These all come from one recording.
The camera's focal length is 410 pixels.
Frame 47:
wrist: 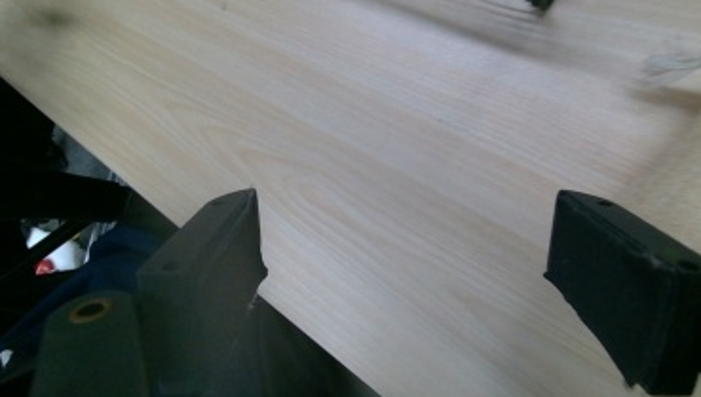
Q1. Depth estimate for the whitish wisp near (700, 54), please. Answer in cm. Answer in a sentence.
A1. The whitish wisp near (700, 54) appears at a camera distance of 14.7 cm.

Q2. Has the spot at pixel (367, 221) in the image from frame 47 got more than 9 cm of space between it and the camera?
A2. yes

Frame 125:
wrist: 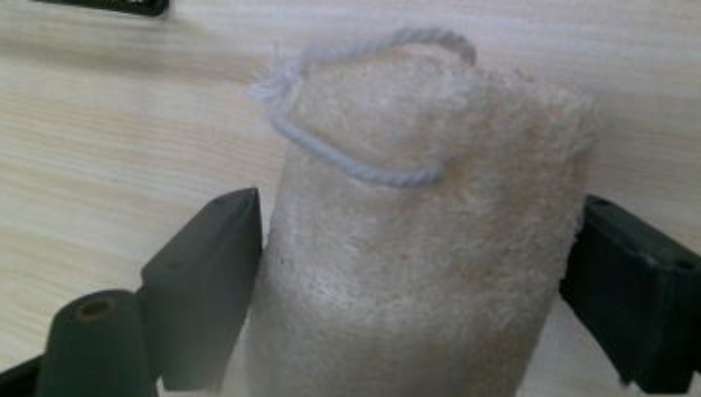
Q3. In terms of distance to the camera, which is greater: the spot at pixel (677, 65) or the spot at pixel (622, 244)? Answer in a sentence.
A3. In terms of distance to the camera, between the spot at pixel (677, 65) and the spot at pixel (622, 244) the larger belongs to the spot at pixel (677, 65).

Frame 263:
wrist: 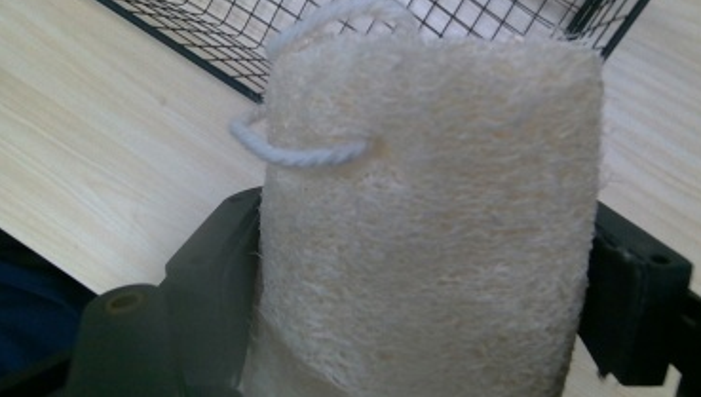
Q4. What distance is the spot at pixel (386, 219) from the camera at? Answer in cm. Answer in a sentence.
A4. The spot at pixel (386, 219) is at a depth of 6.1 cm.

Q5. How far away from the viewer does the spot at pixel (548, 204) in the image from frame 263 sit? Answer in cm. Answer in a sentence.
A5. The distance between the lens and the spot at pixel (548, 204) in the image from frame 263 is 6.0 cm.

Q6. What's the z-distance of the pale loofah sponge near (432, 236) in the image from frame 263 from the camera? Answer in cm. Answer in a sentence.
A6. The camera sees the pale loofah sponge near (432, 236) in the image from frame 263 at a depth of 6.0 cm.

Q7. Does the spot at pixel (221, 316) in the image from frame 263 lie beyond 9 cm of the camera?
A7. no

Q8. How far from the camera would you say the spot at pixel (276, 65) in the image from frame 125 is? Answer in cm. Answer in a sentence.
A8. From the look of it, the spot at pixel (276, 65) in the image from frame 125 is 12.7 cm from the camera.

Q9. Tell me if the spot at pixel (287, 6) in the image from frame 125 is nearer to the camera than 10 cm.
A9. no

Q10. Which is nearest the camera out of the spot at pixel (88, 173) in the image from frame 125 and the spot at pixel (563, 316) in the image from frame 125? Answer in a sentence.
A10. Of the spot at pixel (88, 173) in the image from frame 125 and the spot at pixel (563, 316) in the image from frame 125, the shallower in depth is the spot at pixel (563, 316) in the image from frame 125.

